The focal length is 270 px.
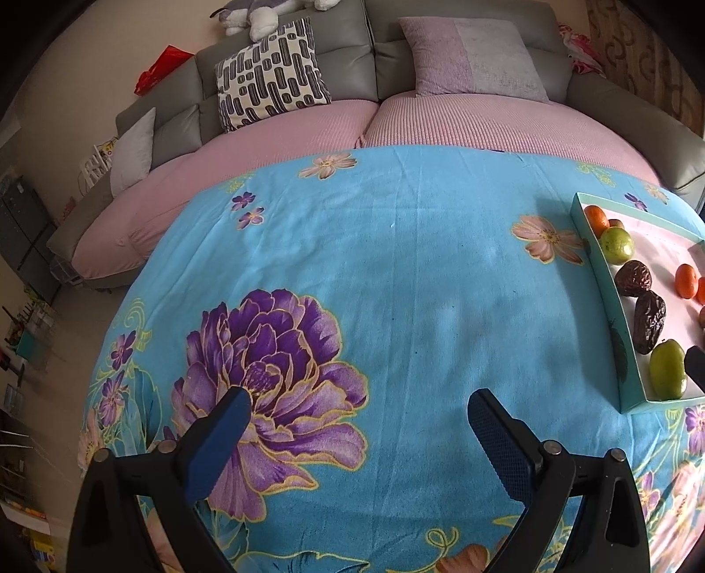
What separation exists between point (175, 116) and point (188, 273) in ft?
4.065

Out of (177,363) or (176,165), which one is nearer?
(177,363)

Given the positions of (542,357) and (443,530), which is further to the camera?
(542,357)

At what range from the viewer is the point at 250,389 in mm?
189

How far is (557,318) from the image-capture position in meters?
0.170

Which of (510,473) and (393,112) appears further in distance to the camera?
(393,112)

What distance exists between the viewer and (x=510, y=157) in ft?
1.004

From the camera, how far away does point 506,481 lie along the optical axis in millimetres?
70

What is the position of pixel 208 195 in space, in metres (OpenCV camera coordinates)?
(-0.271, -0.211, 0.406)

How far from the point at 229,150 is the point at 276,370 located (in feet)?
2.162

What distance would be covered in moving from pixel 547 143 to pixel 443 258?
1.295 ft

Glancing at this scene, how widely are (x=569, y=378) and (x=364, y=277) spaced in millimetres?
184

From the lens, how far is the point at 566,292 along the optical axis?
0.589 feet

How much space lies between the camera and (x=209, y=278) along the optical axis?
10.64 inches

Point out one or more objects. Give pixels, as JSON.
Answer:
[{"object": "patterned pillow", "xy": [271, 77]}, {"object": "grey sofa", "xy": [394, 68]}]

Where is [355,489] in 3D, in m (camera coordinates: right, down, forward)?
(-0.001, 0.107, 0.138)

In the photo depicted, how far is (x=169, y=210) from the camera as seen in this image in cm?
55.9

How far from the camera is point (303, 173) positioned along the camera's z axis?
36.4 centimetres
